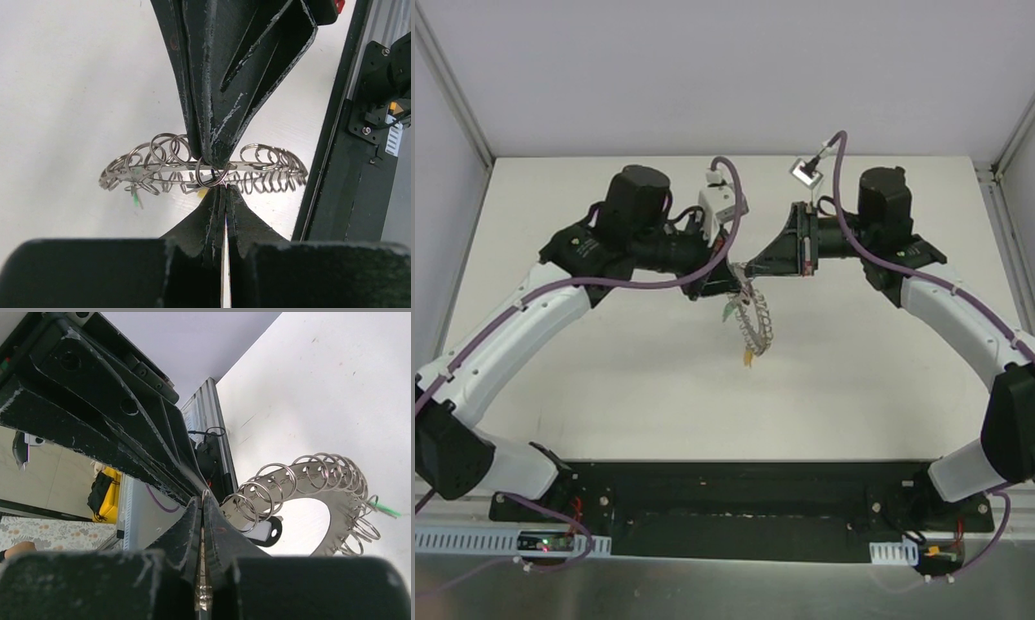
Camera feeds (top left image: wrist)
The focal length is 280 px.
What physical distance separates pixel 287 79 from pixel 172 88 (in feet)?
0.63

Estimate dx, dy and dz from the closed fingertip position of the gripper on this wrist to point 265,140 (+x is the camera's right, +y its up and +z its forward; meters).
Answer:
(0.083, 0.040, 0.284)

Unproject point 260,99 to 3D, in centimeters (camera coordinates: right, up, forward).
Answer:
(2.7, 2.6, 13.4)

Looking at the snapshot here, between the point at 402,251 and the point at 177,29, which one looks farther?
the point at 177,29

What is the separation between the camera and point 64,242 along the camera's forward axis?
35mm

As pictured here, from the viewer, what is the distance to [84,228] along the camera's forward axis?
370mm

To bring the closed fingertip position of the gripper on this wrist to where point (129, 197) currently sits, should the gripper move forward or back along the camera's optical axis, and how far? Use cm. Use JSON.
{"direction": "forward", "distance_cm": 23.7}

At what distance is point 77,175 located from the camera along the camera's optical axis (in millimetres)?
380

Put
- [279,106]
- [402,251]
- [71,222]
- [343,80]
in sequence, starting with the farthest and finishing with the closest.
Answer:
[343,80] > [279,106] > [71,222] > [402,251]

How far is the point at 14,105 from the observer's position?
1.262ft

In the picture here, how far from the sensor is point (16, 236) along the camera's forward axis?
1.174 ft

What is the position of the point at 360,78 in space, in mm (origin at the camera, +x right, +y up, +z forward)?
(282, 137, 483)

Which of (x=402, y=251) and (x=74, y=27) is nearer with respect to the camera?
(x=402, y=251)

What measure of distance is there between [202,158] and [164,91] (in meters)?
0.31

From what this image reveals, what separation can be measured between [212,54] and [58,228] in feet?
1.13

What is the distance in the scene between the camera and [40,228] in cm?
36.3

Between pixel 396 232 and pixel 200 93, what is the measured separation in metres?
0.49

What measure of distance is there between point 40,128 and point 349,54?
519 mm

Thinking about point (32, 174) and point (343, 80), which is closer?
point (32, 174)

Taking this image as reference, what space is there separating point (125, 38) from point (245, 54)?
1.172 ft

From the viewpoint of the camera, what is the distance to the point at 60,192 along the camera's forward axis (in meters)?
0.37

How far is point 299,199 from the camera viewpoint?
1.400 ft

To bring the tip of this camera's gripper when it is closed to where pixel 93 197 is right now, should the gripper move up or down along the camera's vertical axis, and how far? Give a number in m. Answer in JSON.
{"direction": "down", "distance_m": 0.037}

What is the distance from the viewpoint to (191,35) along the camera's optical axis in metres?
0.11

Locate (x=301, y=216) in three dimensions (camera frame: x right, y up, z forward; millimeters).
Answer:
(152, -99, 427)

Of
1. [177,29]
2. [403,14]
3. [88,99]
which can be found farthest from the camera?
[403,14]

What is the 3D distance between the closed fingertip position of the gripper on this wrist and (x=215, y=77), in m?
0.06
